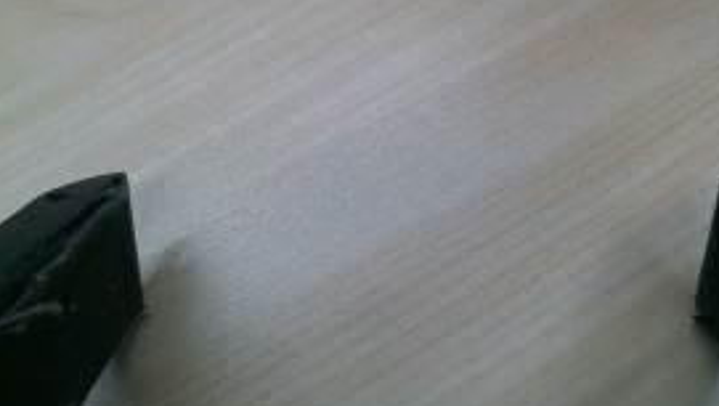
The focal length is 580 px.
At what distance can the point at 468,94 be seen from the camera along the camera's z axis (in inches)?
4.41

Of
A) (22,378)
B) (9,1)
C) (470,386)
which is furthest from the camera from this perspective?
(9,1)

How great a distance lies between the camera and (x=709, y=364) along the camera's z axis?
3.65 inches

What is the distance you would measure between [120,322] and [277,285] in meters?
0.03

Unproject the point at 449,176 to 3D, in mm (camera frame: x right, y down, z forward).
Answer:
(17, -5, 105)

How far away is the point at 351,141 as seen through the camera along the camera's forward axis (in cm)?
10.8

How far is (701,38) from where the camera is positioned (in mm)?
117

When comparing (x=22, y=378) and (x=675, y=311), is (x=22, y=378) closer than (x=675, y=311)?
Yes

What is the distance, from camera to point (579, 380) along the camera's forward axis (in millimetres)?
92

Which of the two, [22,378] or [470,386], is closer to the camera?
[22,378]

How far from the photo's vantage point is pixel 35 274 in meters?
0.06

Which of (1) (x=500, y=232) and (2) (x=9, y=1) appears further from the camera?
(2) (x=9, y=1)

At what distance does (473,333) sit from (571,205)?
3.0 centimetres

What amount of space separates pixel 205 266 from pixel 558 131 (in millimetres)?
70

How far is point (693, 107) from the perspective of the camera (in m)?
0.11

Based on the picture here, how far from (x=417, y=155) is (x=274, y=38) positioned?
1.55 inches

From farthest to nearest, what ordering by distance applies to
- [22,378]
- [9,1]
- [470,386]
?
[9,1] > [470,386] > [22,378]

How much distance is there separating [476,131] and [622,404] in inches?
2.04

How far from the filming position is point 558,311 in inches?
3.78

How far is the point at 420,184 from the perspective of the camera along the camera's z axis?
105 mm

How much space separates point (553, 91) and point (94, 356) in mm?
91

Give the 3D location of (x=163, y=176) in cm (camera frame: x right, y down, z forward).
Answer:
(-3.6, -0.5, 10.6)

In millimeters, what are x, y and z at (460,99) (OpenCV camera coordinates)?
(20, -20, 111)
